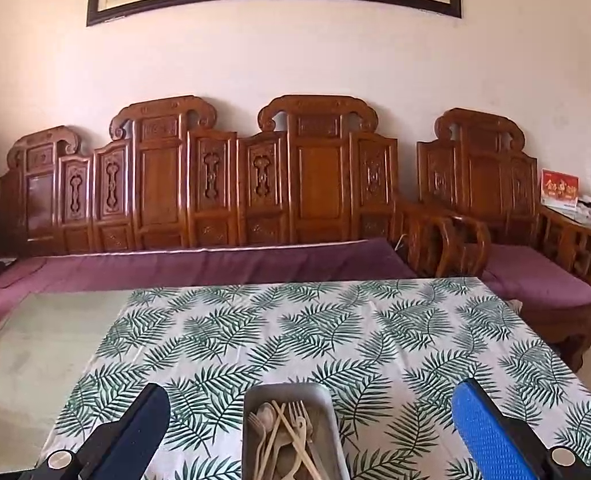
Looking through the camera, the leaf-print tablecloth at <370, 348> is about 635 mm away.
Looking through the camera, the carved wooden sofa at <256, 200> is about 1508 mm away.
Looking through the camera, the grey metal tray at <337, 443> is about 377 mm away.
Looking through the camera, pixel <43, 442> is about 380 mm away.
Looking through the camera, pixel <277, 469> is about 379 mm away.
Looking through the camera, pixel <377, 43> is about 1415 mm away.
